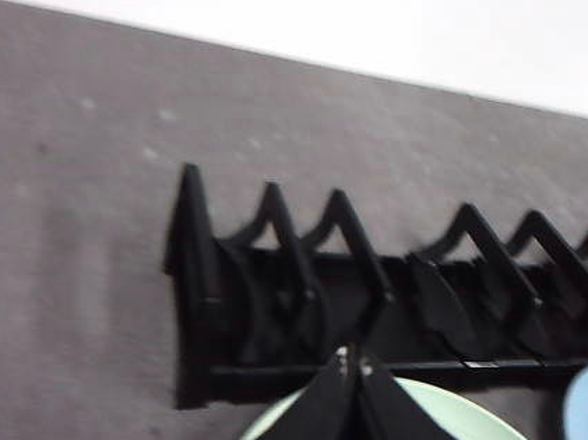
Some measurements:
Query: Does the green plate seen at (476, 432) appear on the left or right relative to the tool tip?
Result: Right.
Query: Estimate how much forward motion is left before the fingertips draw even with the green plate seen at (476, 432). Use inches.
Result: ~7.8 in.
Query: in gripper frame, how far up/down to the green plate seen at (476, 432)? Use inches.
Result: 6.2 in down.
